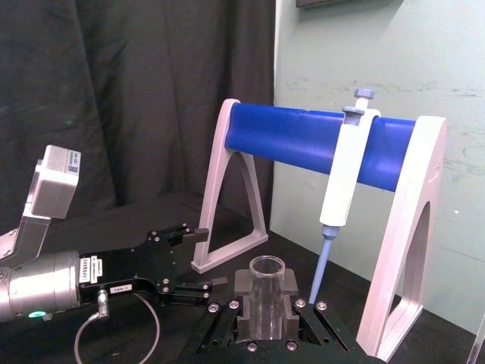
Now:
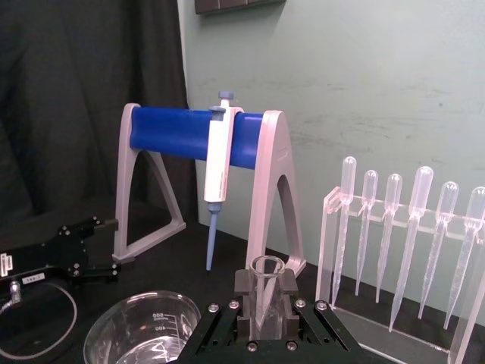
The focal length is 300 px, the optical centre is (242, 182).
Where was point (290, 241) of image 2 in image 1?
[408, 281]
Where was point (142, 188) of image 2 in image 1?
hidden
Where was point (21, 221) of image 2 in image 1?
[104, 211]
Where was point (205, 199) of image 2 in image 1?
[321, 220]
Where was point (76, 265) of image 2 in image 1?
[165, 281]
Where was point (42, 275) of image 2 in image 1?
[129, 286]
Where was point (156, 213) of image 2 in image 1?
[234, 219]
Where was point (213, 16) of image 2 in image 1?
[315, 9]
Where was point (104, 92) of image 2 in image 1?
[193, 87]
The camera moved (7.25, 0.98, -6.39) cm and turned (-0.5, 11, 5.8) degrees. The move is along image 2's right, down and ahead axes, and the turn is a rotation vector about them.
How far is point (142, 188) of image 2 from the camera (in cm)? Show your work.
In image 1: hidden, so can't triangulate
Depth by eye ≈ 94.4 cm
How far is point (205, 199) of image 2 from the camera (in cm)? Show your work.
In image 1: (321, 220)
Lens distortion: small
With the camera's turn undone = (321, 220) rotated by (0.5, -11, -5.8) degrees = (265, 211)
Shift in x = 265 - 205 = 60 px
Pixels from centre = 265 - 242 = 23 px
Depth = (focal length × move right - pixels from centre × move ahead) / shift = (300 × 7.25 - 23 × (-6.39)) / 60 = (2175 - (-146.97)) / 60 = 2321.97 / 60 = 38.7 cm
